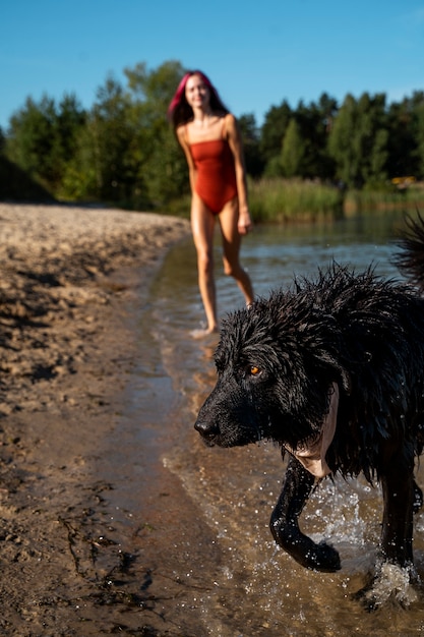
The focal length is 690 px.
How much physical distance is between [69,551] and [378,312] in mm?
1697

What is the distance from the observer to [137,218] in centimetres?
2909

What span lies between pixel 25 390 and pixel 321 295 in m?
3.08

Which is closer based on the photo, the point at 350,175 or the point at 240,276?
the point at 240,276

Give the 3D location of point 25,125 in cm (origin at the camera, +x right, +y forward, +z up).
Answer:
(-1473, 5497, 1526)

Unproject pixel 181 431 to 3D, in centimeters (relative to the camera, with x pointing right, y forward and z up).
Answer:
(-21, 478, -78)

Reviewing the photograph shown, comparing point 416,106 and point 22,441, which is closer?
point 22,441

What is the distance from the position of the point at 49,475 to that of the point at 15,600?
124cm

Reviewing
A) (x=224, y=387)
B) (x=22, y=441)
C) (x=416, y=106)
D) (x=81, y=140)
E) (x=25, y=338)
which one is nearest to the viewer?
(x=224, y=387)

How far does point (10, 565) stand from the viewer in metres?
2.91

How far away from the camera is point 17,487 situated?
12.0ft

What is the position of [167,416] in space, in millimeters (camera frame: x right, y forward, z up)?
(-329, 5102, -721)

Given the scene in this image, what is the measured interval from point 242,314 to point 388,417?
27.3 inches

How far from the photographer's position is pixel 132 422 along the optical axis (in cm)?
492

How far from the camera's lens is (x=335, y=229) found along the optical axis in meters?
25.5

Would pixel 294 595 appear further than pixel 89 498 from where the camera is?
No

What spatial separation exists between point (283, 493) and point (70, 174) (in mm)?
50822

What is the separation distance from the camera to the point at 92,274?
1184 centimetres

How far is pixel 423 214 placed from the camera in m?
25.5

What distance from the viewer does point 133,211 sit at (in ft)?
129

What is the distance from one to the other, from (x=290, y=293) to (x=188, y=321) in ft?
19.1

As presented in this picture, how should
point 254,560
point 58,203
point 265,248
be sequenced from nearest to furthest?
point 254,560 → point 265,248 → point 58,203

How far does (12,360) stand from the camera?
18.9 ft
